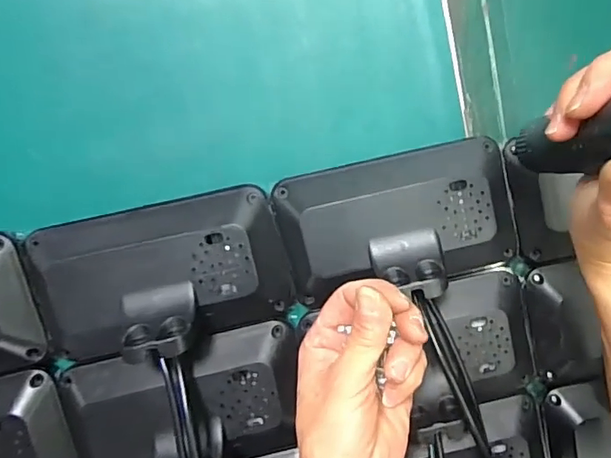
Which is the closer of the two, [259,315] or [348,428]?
[348,428]

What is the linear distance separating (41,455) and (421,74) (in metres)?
0.365

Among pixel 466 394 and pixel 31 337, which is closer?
pixel 466 394

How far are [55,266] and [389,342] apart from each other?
223mm

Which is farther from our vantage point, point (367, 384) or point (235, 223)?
point (235, 223)

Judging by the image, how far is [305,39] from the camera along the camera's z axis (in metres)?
0.362

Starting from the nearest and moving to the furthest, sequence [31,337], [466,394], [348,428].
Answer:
[348,428], [466,394], [31,337]

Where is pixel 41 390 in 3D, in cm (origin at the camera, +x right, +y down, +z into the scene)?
(-17.4, 10.9, 39.2)

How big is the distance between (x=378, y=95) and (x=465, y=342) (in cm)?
18.2

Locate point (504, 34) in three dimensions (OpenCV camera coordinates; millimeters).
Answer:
(140, -138, 349)

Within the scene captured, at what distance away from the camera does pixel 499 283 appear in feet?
1.155

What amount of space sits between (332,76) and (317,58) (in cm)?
1.6

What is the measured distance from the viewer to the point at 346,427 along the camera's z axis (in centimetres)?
26.0

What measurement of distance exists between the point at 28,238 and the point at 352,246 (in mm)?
209

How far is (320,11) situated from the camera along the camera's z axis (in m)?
0.358

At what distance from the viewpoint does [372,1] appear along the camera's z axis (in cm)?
35.4

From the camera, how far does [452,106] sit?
35.8 centimetres

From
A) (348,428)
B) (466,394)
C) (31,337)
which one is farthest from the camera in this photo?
(31,337)

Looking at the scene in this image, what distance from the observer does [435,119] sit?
0.360m

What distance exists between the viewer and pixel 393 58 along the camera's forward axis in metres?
0.358

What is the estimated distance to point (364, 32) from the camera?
35.7 centimetres

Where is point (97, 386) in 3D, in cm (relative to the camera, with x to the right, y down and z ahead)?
(-13.9, 10.8, 39.0)

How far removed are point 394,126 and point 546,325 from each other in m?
0.183
